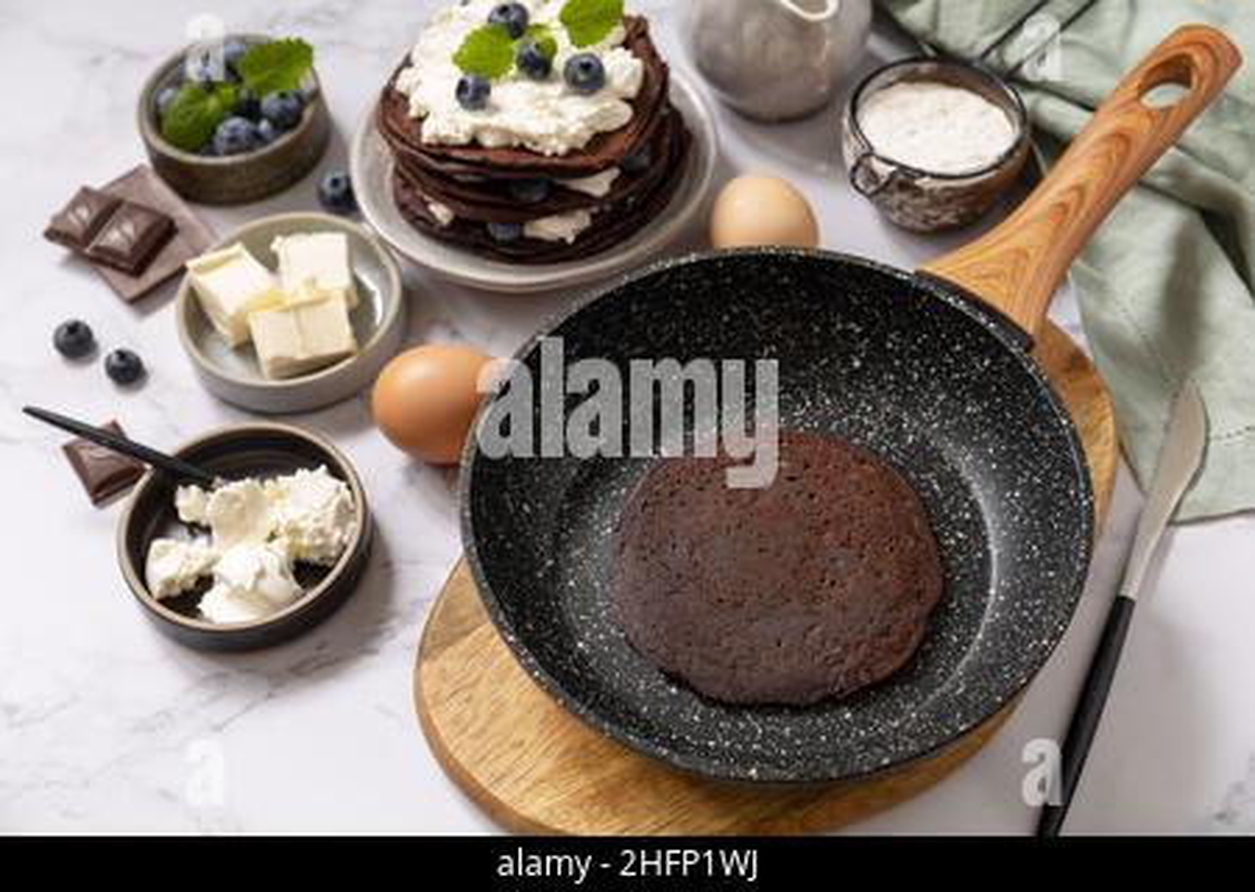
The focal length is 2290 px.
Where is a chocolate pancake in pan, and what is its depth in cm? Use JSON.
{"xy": [776, 575], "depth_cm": 92.0}
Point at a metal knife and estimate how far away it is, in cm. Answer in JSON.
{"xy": [1128, 592], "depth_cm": 92.9}
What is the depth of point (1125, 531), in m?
0.96
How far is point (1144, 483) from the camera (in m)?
0.97
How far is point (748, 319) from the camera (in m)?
0.99
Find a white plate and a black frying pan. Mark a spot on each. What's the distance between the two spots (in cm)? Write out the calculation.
White plate: at (534, 274), depth ≈ 101.0 cm
Black frying pan: at (877, 402), depth ≈ 98.6 cm
Gap across the image ≈ 15.9 cm
Depth gap = 101.0 - 98.6 = 2.4 cm
Distance = √(gap across the image² + depth gap²) = √(15.9² + 2.4²) = 16.1 cm
